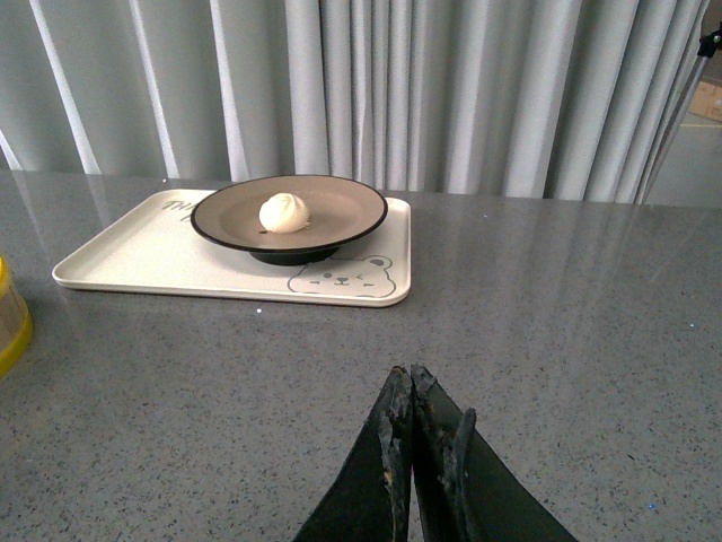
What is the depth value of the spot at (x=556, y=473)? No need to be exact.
28 centimetres.

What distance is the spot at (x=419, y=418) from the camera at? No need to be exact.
8 centimetres.

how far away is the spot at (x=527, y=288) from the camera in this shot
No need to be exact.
47 centimetres.

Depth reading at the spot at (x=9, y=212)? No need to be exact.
64 centimetres.

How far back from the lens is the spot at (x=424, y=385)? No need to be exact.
9 centimetres.

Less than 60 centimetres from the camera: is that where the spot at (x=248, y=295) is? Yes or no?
Yes.

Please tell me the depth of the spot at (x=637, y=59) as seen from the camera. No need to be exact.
59 centimetres.

